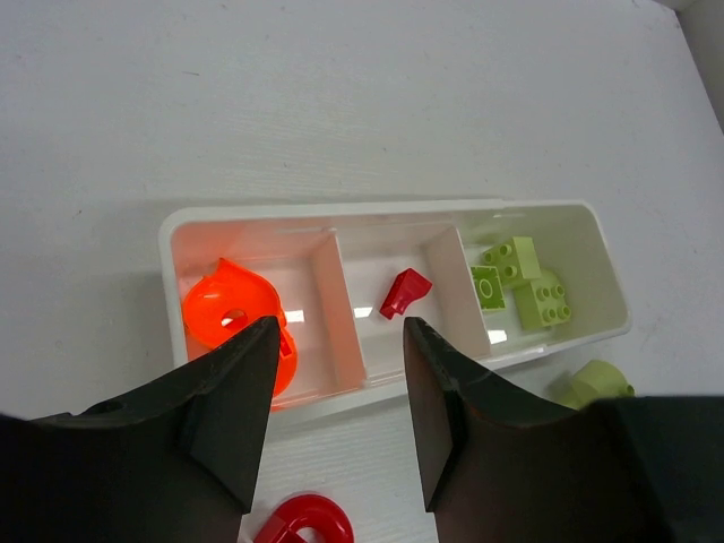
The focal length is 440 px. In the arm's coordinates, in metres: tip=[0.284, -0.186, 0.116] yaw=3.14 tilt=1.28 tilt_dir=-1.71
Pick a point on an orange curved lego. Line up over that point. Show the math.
Orange curved lego: at (230, 299)
Where the gripper would land: (268, 373)
Error right in the image ≈ -0.028 m
Error up in the image ≈ 0.033 m
Image right, in the arm's axes = (cos(yaw), sin(yaw)) = (cos(3.14), sin(3.14)) = (-1.000, 0.002)
Image up, in the arm's axes = (-sin(yaw), cos(yaw)) = (-0.002, -1.000)
Move = error right × image right + error up × image up = -0.028 × (-1.000, 0.002) + 0.033 × (-0.002, -1.000) = (0.028, -0.033) m
Target = tip + move = (0.284, -0.186) + (0.028, -0.033) = (0.312, -0.219) m
Distance to move = √(0.028² + (-0.033)²) = 0.043 m
Lined up before moving (within 0.02 m)? 0.043 ≥ 0.02, so no
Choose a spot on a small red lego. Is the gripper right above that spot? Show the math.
Small red lego: at (411, 287)
Where the gripper would land: (268, 373)
Error right in the image ≈ 0.082 m
Error up in the image ≈ 0.055 m
Image right, in the arm's axes = (cos(yaw), sin(yaw)) = (cos(3.14), sin(3.14)) = (-1.000, 0.002)
Image up, in the arm's axes = (-sin(yaw), cos(yaw)) = (-0.002, -1.000)
Move = error right × image right + error up × image up = 0.082 × (-1.000, 0.002) + 0.055 × (-0.002, -1.000) = (-0.082, -0.055) m
Target = tip + move = (0.284, -0.186) + (-0.082, -0.055) = (0.202, -0.241) m
Distance to move = √((-0.082)² + (-0.055)²) = 0.099 m
Lined up (within 0.02 m)? 0.099 ≥ 0.02, so no
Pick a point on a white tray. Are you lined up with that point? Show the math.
White tray: at (333, 259)
Where the gripper would land: (268, 373)
Error right in the image ≈ 0.023 m
Error up in the image ≈ 0.058 m
Image right, in the arm's axes = (cos(yaw), sin(yaw)) = (cos(3.14), sin(3.14)) = (-1.000, 0.002)
Image up, in the arm's axes = (-sin(yaw), cos(yaw)) = (-0.002, -1.000)
Move = error right × image right + error up × image up = 0.023 × (-1.000, 0.002) + 0.058 × (-0.002, -1.000) = (-0.023, -0.058) m
Target = tip + move = (0.284, -0.186) + (-0.023, -0.058) = (0.261, -0.244) m
Distance to move = √((-0.023)² + (-0.058)²) = 0.062 m
Lined up (within 0.02 m)? 0.062 ≥ 0.02, so no
